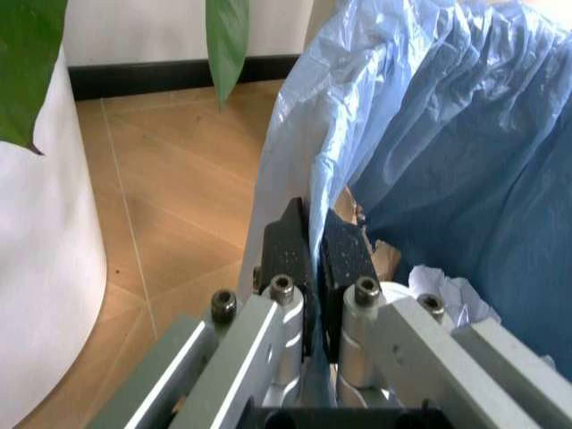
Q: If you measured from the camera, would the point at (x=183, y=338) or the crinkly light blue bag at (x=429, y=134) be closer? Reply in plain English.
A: That's the point at (x=183, y=338).
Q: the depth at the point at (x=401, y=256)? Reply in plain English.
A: About 266mm.
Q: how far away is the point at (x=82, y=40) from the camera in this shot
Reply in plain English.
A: Its depth is about 604mm.
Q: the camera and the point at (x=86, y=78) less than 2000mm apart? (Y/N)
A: Y
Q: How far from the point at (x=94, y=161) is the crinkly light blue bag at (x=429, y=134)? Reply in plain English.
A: Close to 589mm.
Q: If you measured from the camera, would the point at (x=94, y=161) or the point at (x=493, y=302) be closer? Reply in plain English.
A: The point at (x=493, y=302) is in front.
